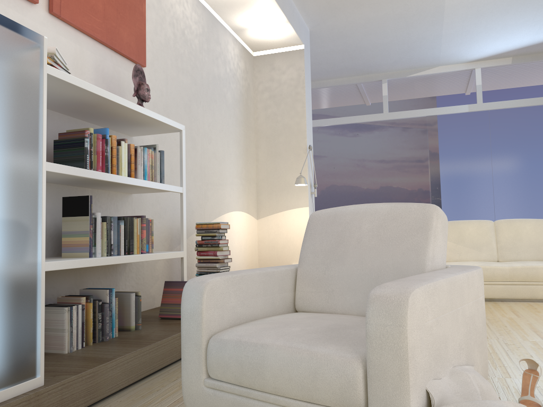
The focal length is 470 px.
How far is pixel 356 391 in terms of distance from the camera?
1334 mm

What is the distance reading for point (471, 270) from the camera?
1.80 meters

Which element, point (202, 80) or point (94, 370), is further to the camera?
point (202, 80)

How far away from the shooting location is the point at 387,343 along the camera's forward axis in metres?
1.29

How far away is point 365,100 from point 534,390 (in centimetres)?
833

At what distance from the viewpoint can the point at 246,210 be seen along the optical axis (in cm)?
591

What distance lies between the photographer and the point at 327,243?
2122 mm

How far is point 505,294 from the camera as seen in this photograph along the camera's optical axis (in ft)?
15.7

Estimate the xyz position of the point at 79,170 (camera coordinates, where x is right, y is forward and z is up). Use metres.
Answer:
(-0.98, 2.40, 0.17)

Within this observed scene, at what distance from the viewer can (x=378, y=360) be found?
130 centimetres

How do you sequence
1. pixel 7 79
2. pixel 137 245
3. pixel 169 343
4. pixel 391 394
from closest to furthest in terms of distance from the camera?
1. pixel 391 394
2. pixel 7 79
3. pixel 169 343
4. pixel 137 245

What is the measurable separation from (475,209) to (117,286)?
20.9 ft

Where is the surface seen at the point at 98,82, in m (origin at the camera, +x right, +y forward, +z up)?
(-1.21, 3.28, 0.85)

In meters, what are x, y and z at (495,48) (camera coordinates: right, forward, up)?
(3.52, 7.38, 2.43)

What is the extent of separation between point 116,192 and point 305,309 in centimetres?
191

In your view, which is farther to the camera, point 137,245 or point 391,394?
point 137,245

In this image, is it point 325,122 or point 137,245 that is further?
point 325,122

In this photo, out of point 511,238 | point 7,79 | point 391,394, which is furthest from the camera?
point 511,238

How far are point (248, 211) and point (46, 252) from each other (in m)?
3.37

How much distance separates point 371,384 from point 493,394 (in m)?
0.55

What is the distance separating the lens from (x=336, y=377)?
1.37 metres

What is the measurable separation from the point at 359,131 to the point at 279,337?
1294cm

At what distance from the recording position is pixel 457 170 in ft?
26.1
